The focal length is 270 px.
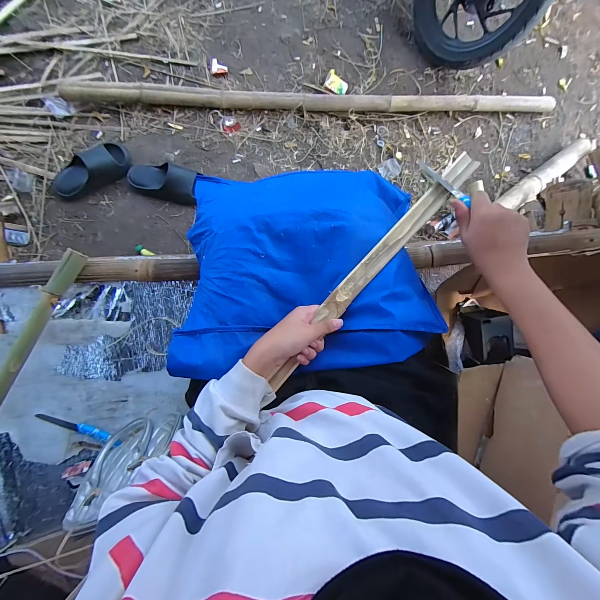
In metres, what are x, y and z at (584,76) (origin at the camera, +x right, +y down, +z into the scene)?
(1.155, -0.905, 1.082)

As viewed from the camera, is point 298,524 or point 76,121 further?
point 76,121

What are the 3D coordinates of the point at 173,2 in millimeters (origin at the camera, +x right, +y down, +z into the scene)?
(-493, -1164, 1042)

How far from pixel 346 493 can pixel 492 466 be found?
1.053 ft

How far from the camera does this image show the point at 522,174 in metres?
1.112

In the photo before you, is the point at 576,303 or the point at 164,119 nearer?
the point at 576,303

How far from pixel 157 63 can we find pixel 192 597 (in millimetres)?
1475

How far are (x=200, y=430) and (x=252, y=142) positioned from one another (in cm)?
107.7

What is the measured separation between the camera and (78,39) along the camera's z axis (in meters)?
0.994

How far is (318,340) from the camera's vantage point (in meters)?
0.386

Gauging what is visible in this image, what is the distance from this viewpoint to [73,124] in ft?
3.235

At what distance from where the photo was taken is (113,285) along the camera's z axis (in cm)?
49.8

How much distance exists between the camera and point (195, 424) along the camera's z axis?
32.6 centimetres

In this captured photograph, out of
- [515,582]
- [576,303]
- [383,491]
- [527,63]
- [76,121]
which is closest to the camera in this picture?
[515,582]

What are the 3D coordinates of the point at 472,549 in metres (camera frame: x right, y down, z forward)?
(0.119, 0.173, 0.184)

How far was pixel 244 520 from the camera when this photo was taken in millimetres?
202

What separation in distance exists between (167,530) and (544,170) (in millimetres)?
1549

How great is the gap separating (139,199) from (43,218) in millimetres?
355

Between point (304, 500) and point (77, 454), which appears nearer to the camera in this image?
point (304, 500)

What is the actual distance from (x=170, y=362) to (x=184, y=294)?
178mm

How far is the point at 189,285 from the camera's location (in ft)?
1.648

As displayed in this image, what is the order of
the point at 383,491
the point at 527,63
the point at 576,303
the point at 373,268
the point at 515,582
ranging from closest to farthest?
the point at 515,582
the point at 383,491
the point at 373,268
the point at 576,303
the point at 527,63

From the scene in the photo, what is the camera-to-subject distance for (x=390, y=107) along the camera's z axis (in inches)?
41.64
